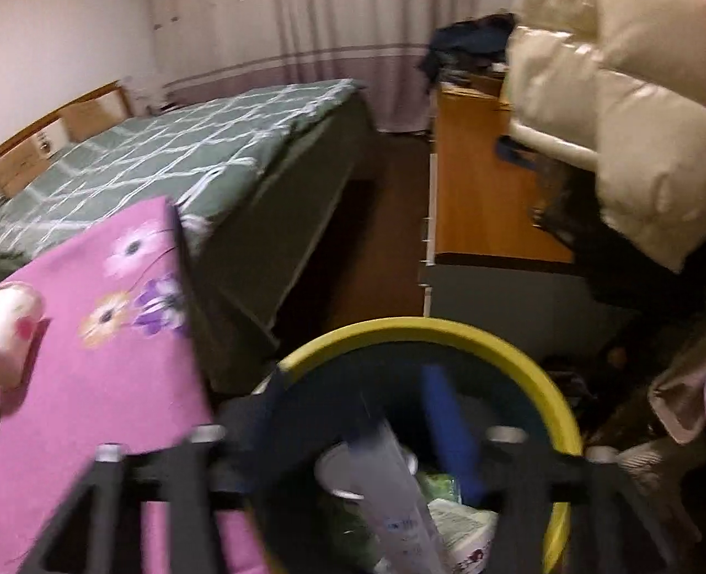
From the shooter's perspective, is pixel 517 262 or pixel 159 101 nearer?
pixel 517 262

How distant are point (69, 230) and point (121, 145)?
1.229m

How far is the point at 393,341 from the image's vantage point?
0.278 metres

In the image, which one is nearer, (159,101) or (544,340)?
(544,340)

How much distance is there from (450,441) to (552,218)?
58.8 cm

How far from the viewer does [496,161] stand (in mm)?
794

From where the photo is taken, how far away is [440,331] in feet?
0.854

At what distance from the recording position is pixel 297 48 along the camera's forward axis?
7.642ft

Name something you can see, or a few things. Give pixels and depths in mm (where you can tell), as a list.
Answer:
- white tube (404, 504)
- bin (525, 360): 232 mm

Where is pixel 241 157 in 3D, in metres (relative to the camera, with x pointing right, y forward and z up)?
(-0.328, 0.911, 0.380)

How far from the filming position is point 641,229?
0.194 metres

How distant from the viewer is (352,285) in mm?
1459

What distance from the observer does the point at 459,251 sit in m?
0.540

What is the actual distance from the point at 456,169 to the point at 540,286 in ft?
1.264

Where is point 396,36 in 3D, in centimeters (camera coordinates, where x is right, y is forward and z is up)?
(34.3, 213.5, 197.9)

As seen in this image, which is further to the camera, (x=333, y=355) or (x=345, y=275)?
(x=345, y=275)

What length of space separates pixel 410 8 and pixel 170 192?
2.409 meters

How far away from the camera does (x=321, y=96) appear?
148.4 cm
